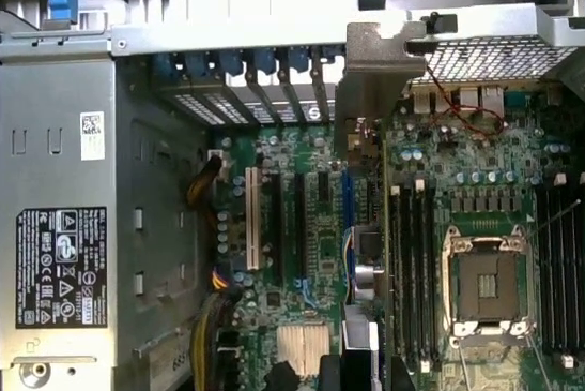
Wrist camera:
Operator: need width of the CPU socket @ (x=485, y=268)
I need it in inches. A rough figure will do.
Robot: Roughly 3 inches
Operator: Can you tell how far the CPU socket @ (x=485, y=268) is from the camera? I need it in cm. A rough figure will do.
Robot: Roughly 35 centimetres
